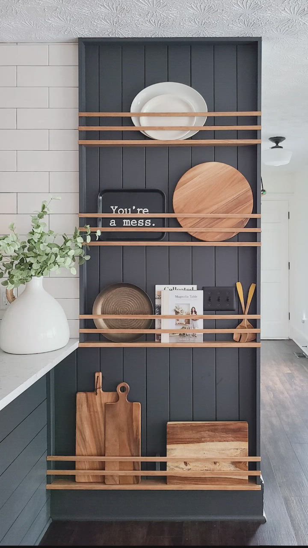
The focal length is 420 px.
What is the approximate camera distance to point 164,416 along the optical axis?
2156 mm

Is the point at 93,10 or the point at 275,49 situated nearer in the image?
the point at 93,10

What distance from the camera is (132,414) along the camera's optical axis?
6.98 ft

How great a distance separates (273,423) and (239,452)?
1.35m

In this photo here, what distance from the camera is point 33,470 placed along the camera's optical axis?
6.38ft

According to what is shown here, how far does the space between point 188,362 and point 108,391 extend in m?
0.44

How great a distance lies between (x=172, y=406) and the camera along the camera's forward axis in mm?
2156

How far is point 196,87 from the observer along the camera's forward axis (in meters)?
2.11

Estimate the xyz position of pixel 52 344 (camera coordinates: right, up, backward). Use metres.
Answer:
(-0.44, -0.30, -1.82)

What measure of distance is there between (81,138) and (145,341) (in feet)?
3.51

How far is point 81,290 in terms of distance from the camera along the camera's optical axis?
2.13m

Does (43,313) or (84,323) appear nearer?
(43,313)

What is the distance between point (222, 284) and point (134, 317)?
0.48m

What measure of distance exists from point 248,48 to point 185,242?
102 cm

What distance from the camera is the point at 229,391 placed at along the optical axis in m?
2.15

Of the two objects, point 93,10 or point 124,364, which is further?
point 124,364

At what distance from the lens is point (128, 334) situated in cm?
213

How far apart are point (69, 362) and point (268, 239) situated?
15.6ft

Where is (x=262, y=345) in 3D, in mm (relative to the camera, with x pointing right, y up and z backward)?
(1496, -983, -5824)

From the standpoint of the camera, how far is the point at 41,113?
2131 millimetres

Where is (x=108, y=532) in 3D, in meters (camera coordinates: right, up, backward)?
(-0.22, -1.25, -2.04)
